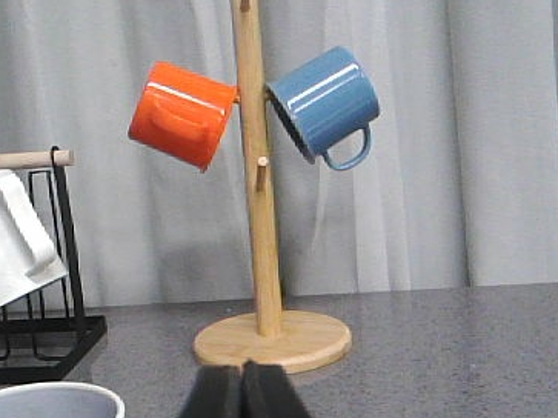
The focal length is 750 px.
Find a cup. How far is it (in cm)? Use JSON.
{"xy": [325, 100], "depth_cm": 58.3}
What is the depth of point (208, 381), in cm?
10.5
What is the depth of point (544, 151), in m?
0.727
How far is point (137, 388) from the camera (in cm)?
58.3
